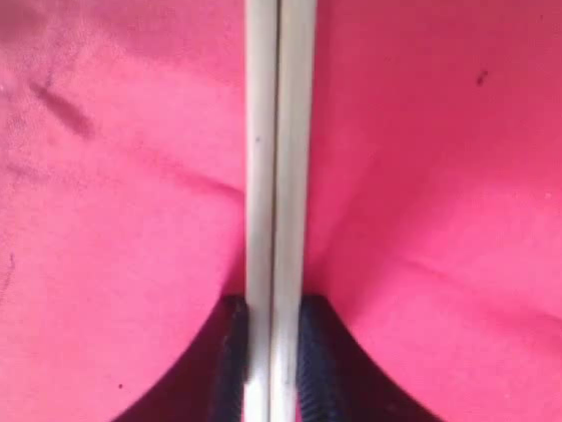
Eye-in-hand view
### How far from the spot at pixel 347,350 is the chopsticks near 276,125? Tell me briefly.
~4.6 centimetres

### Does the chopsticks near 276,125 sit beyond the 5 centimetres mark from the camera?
yep

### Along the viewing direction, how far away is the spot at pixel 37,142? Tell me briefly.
Roughly 10.4 centimetres.

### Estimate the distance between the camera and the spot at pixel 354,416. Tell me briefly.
7.1 centimetres from the camera.

